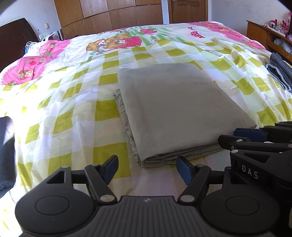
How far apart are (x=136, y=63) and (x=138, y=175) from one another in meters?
0.324

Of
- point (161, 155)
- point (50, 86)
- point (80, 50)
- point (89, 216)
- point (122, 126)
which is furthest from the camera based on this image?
point (80, 50)

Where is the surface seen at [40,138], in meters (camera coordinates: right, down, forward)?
(-0.240, 0.028, 0.237)

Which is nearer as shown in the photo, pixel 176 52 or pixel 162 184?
pixel 162 184

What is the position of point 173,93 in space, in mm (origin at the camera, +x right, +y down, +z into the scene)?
(47, -56, 228)

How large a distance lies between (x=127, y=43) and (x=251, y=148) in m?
0.644

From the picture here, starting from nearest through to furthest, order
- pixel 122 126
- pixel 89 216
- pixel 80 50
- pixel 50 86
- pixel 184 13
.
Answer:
pixel 89 216 < pixel 122 126 < pixel 50 86 < pixel 80 50 < pixel 184 13

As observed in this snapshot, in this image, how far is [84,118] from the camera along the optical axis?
0.246 metres

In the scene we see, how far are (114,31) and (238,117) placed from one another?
1.117m

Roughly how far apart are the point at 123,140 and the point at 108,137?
1.00 inches

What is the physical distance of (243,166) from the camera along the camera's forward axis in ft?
0.274

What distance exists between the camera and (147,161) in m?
0.167

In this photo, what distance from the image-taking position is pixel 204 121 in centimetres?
18.3

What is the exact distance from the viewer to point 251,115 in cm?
21.5

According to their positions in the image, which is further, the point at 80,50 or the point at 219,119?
the point at 80,50

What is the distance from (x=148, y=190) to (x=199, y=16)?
334.8 cm

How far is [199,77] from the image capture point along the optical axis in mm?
265

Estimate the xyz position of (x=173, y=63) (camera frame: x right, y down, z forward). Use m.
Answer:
(0.066, -0.151, 0.301)

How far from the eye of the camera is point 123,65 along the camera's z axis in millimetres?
389

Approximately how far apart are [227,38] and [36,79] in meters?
1.031

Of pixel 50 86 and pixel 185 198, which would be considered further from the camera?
pixel 50 86

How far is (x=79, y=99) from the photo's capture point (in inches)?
11.54

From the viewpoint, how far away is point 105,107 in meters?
0.264
